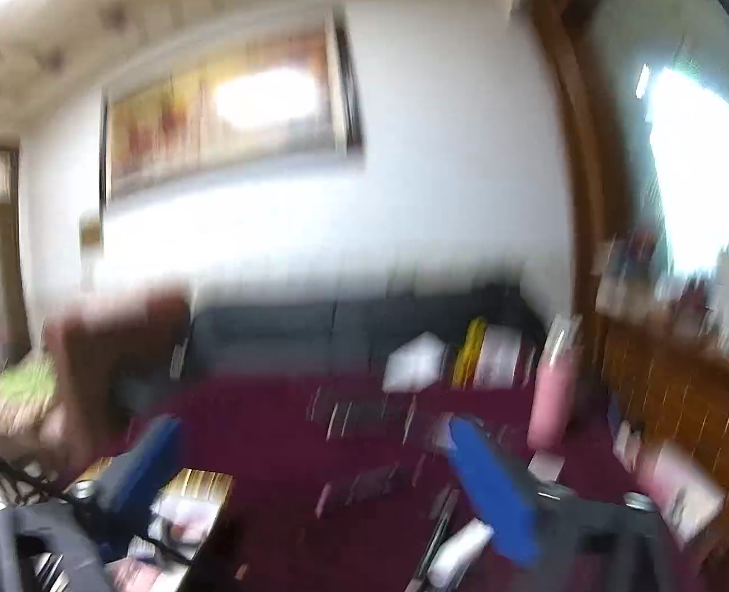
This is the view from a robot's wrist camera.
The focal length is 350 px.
depth of the point at (71,289) 2.00 m
Depth reading at the point at (398,180)? 1.73 m
I'm wondering how far the point at (123,215) is from the point at (177,408). 1.92 m
Next, the distance between the point at (598,367) and the point at (118,287). 2.83 m
